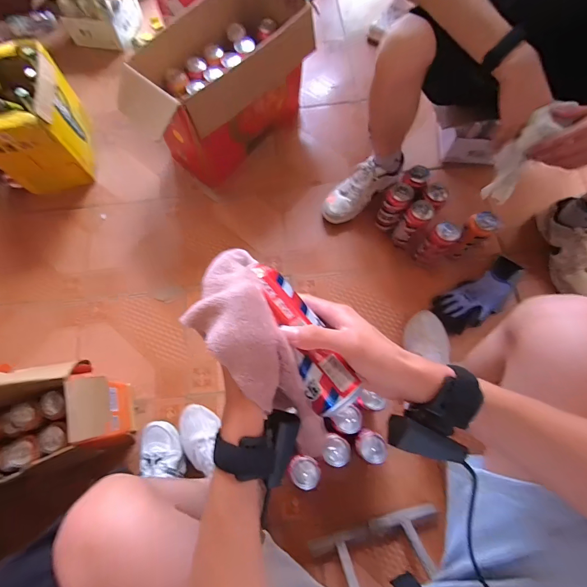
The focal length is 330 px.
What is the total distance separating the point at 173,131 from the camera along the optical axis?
2.845 ft

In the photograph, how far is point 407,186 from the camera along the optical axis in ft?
2.848

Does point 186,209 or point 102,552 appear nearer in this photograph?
point 102,552

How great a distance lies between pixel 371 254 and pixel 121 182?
2.697 ft

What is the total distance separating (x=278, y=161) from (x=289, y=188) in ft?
0.301

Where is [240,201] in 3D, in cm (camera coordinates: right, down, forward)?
(-16.6, -28.5, 100.9)

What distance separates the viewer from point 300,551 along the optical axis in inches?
30.03

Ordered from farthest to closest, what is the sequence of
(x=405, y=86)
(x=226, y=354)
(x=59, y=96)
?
(x=59, y=96) > (x=405, y=86) > (x=226, y=354)

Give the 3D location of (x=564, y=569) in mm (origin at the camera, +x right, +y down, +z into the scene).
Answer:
(276, 282, 364)

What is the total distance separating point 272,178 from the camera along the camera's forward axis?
101.2 cm

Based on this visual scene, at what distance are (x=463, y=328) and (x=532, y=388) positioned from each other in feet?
1.736

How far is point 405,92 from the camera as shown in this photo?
2.326ft

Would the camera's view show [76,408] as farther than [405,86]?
No

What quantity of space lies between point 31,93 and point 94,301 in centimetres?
56.8

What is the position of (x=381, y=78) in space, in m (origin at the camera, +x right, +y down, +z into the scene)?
(0.175, -0.434, 0.680)

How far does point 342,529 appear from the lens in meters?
0.789

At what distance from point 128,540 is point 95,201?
1.012 metres

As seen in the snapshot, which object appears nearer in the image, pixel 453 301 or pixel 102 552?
pixel 102 552

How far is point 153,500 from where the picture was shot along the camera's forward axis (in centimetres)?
36.5

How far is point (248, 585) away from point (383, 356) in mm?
224

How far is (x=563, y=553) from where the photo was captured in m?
0.364

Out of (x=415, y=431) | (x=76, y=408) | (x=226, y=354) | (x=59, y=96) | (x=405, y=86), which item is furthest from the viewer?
(x=59, y=96)

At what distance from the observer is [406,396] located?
1.054 ft
